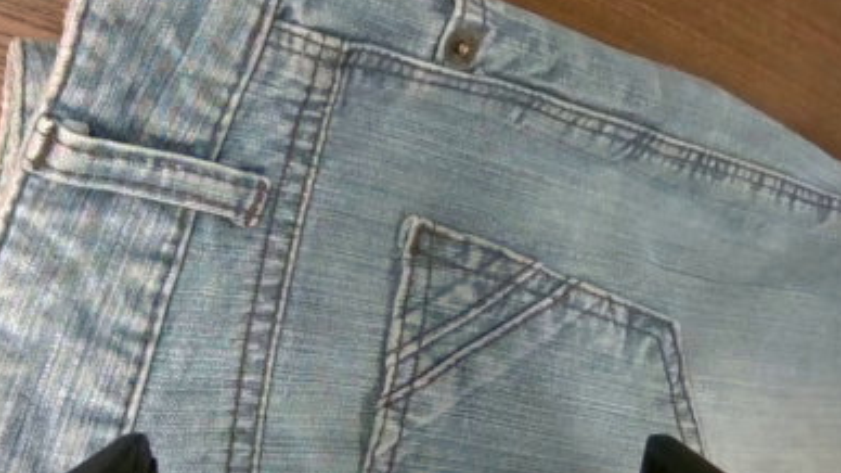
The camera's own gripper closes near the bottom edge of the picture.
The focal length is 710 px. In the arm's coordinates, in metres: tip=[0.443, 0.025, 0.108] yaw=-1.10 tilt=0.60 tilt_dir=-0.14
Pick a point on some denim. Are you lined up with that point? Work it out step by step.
Denim: pixel (406, 250)
Going straight down, the gripper lands at: (262, 351)
Error right in the image ≈ 0.043 m
Error up in the image ≈ 0.027 m
Image right, in the arm's axes = (cos(yaw), sin(yaw)) = (cos(-1.10), sin(-1.10)) = (0.454, -0.891)
Image up, in the arm's axes = (-sin(yaw), cos(yaw)) = (0.891, 0.454)
Move = error right × image right + error up × image up = 0.043 × (0.454, -0.891) + 0.027 × (0.891, 0.454) = (0.044, -0.026) m
Target = tip + move = (0.443, 0.025) + (0.044, -0.026) = (0.487, -0.001) m
Distance to move = √(0.044² + (-0.026)²) = 0.051 m
Lined up (within 0.02 m)? 0.051 ≥ 0.02, so no
